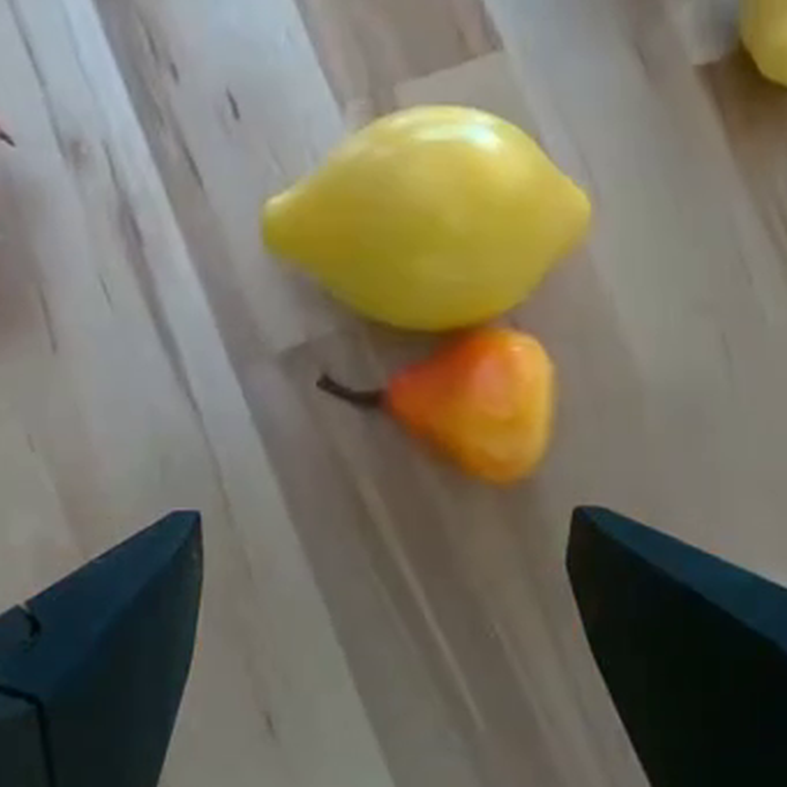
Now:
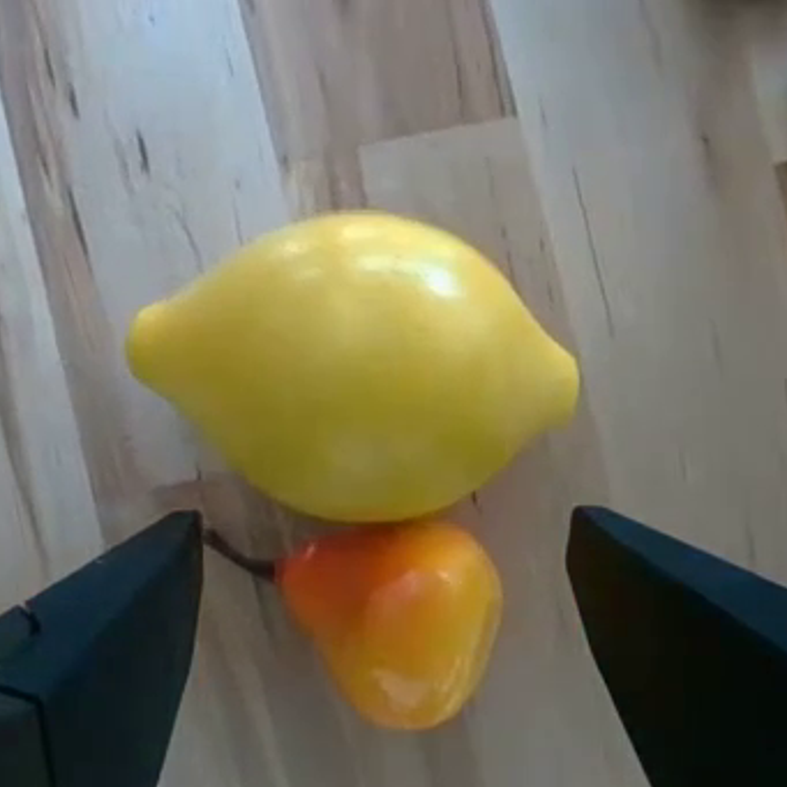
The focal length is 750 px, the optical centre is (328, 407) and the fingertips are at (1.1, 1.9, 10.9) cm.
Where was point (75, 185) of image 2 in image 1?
[185, 135]
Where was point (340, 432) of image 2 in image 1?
[426, 266]
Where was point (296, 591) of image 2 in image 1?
[400, 398]
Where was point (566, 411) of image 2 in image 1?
[585, 230]
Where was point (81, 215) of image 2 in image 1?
[193, 156]
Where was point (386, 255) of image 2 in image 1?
[445, 126]
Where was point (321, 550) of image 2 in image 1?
[412, 371]
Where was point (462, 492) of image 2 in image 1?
[521, 291]
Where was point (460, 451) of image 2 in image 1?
[516, 264]
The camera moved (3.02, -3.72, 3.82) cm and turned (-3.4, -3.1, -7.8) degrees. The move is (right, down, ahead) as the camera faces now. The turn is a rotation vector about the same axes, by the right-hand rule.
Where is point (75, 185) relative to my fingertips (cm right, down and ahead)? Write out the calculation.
Same point in image 1: (185, 135)
Lens distortion: small
Without the rotation = (185, 135) rotated by (3.4, 3.1, 7.8) degrees = (265, 71)
Parallax in x = 265 - 75 = 190 px
Pixels from centre = 265 - 328 = -63 px
Depth = (focal length · move right - pixels from centre · move ahead) / parallax = (750 · 3.02 - (-63) · 3.82) / 190 = (2265 - (-240.66)) / 190 = 2505.66 / 190 = 13.2 cm
Right of the camera = (x - centre x) · depth / focal length = (75 - 328) · 13.2 / 750 = -4.5 cm
Down from the camera = (y - centre y) · depth / focal length = (185 - 407) · 13.2 / 750 = -3.9 cm
From the fingertips = (right, down, depth) - fingertips = (-4.5, -3.9, 13.2) - (1.1, 1.9, 10.9) = (-5.6, -5.8, 2.3) cm
If I closed now, would that point be between the fingertips? no
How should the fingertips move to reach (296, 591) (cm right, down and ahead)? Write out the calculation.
Same point in image 1: (400, 398)
Lens distortion: small
Without the rotation = (400, 398) rotated by (3.4, 3.1, 7.8) degrees = (445, 366)
Parallax in y = 366 - 591 = -225 px
Pixels from centre = 366 - 407 = -41 px
Depth = (focal length · move down - pixels from centre · move ahead) / parallax = (750 · (-3.72) - (-41) · 3.82) / (-225) = (-2790 - (-156.62)) / (-225) = -2633.38 / (-225) = 11.7 cm
Right of the camera = (x - centre x) · depth / focal length = (296 - 328) · 11.7 / 750 = -0.5 cm
Down from the camera = (y - centre y) · depth / focal length = (591 - 407) · 11.7 / 750 = 2.9 cm
From the fingertips = (right, down, depth) - fingertips = (-0.5, 2.9, 11.7) - (1.1, 1.9, 10.9) = (-1.6, 1.0, 0.8) cm
If I closed now, would that point be between the fingertips? maybe
